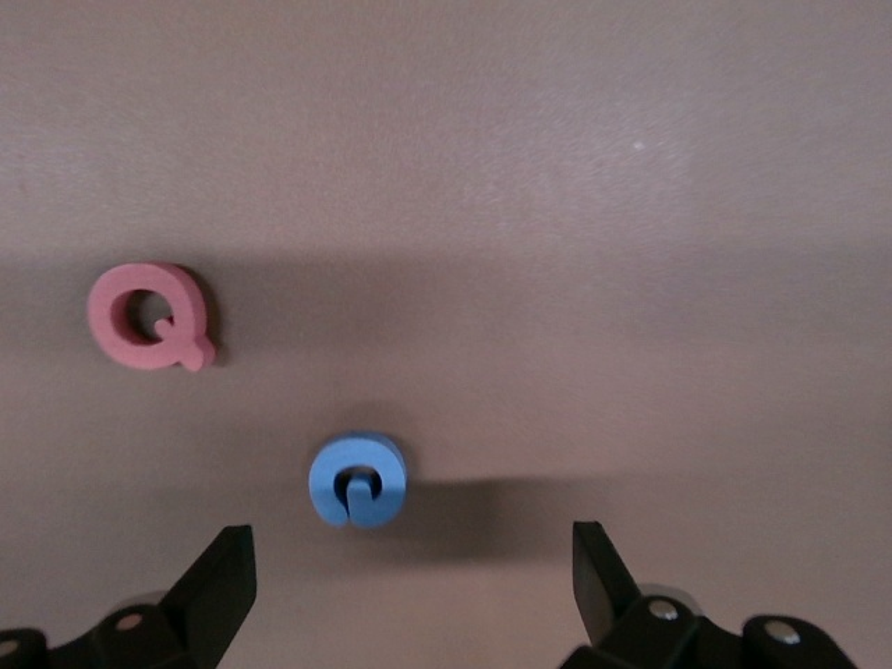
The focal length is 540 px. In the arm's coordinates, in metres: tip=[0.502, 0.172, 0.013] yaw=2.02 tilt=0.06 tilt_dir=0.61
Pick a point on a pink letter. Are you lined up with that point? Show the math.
Pink letter: at (184, 344)
Where the gripper would land: (416, 505)
Offset right in the image ≈ -0.067 m
Offset up in the image ≈ 0.058 m
Image right, in the arm's axes = (cos(yaw), sin(yaw)) = (cos(2.02), sin(2.02)) = (-0.434, 0.901)
Image up, in the arm's axes = (-sin(yaw), cos(yaw)) = (-0.901, -0.434)
Move = offset right × image right + offset up × image up = -0.067 × (-0.434, 0.901) + 0.058 × (-0.901, -0.434) = (-0.023, -0.086) m
Goal = tip + move = (0.502, 0.172) + (-0.023, -0.086) = (0.479, 0.086) m
Distance to move = √((-0.023)² + (-0.086)²) = 0.089 m
Lined up (within 0.02 m)? 0.089 ≥ 0.02, so no
